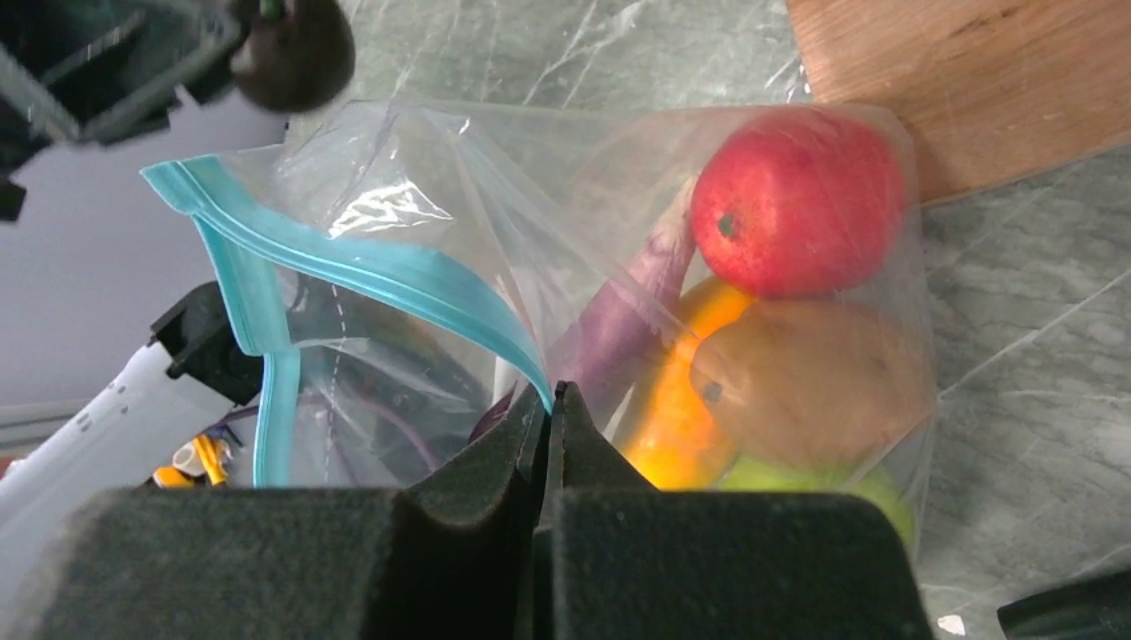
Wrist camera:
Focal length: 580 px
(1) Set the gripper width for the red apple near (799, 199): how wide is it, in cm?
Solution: Approx. 8.3 cm.
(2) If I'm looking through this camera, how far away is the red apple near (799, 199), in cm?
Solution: Approx. 21.0 cm.
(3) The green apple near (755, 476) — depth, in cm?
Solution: Approx. 22.0 cm.
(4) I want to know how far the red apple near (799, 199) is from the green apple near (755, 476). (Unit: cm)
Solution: Approx. 10.5 cm.
